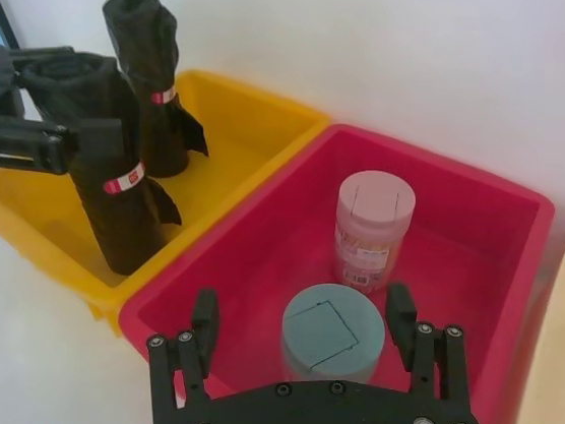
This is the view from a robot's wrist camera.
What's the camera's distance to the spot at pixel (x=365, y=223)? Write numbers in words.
Twenty-five centimetres.
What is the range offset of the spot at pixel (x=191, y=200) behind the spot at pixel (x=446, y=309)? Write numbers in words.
Nine centimetres.
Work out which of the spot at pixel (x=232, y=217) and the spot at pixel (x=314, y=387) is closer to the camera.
The spot at pixel (x=314, y=387).
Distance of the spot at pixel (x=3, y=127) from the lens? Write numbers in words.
Seventeen centimetres.
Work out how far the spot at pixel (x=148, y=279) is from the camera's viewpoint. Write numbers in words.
Twenty-three centimetres.
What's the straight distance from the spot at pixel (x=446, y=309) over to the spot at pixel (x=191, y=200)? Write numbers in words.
Twenty-four centimetres.
